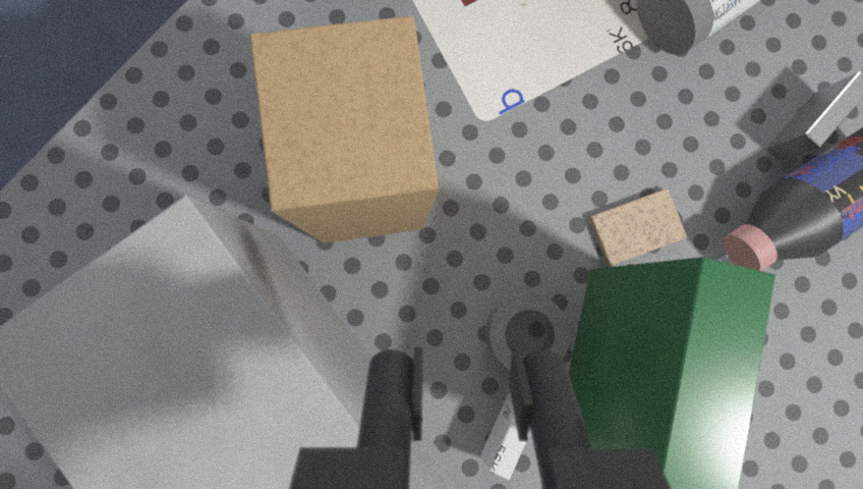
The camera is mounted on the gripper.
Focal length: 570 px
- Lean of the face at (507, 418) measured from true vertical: 1°
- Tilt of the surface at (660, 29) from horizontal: 90°
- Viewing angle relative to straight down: 6°
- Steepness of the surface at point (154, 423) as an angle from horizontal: 0°
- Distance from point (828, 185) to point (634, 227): 115 mm
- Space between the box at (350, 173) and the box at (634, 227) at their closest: 113 mm
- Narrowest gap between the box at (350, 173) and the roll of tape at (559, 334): 71 mm
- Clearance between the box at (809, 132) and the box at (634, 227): 80 mm
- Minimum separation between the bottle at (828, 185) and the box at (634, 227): 22 mm
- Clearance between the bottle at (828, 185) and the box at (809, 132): 7 mm
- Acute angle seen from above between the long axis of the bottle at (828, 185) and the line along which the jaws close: 32°
